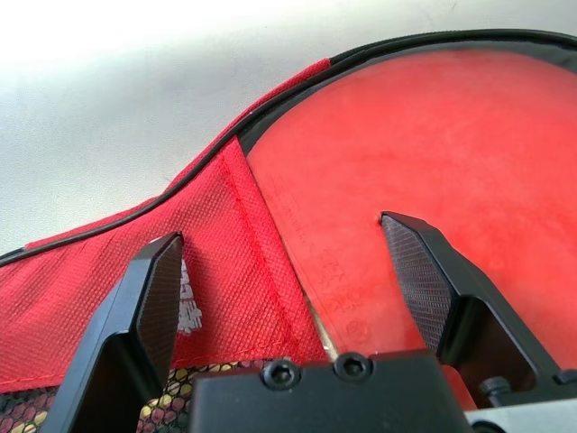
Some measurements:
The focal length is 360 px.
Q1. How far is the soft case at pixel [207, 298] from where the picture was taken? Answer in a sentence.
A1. The distance between the lens and the soft case at pixel [207, 298] is 11.9 centimetres.

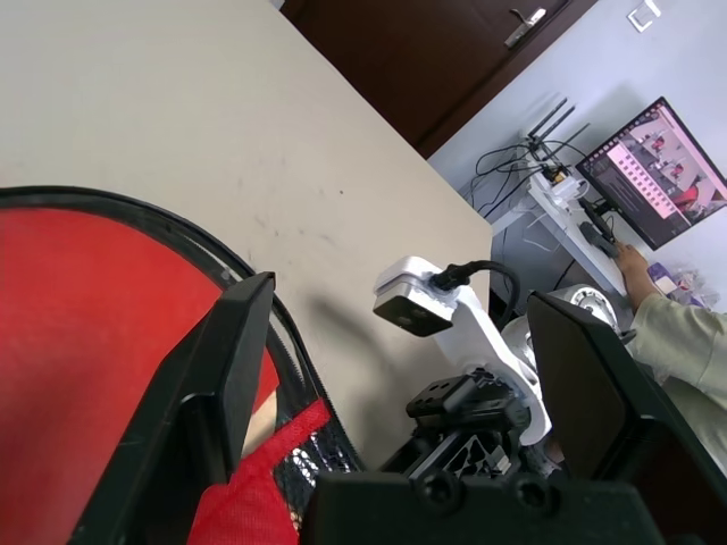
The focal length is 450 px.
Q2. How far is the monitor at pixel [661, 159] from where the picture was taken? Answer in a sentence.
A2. The distance between the lens and the monitor at pixel [661, 159] is 177.3 centimetres.

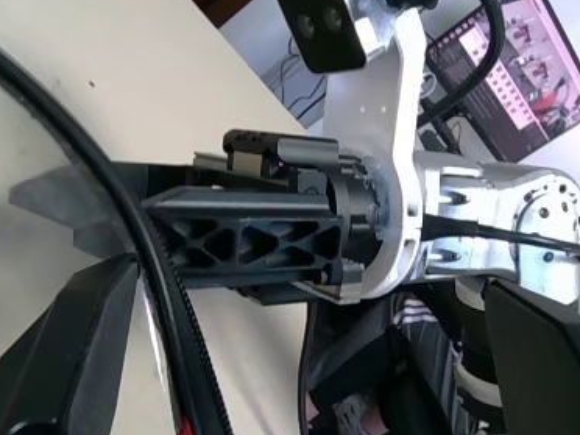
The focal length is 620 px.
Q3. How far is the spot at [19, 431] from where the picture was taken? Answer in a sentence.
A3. The distance between the lens and the spot at [19, 431] is 7.3 centimetres.

